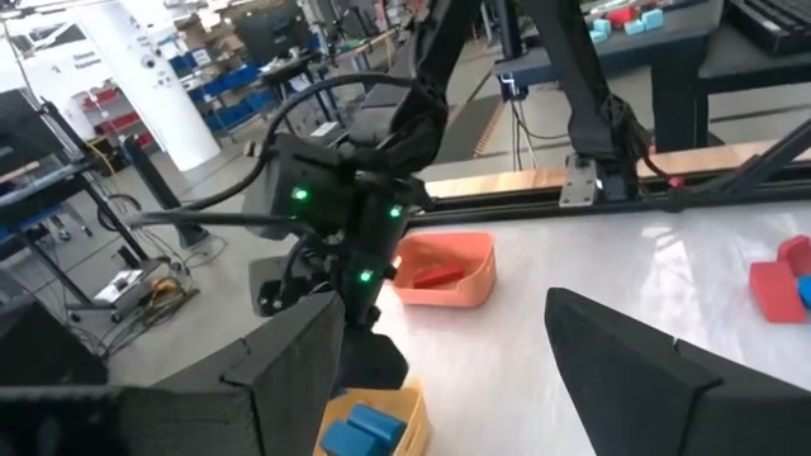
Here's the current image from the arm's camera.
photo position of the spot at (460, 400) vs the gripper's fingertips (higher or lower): lower
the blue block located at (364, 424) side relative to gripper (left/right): left
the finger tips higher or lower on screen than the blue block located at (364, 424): higher
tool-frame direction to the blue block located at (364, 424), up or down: down
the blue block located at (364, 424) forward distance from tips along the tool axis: 22.6 cm
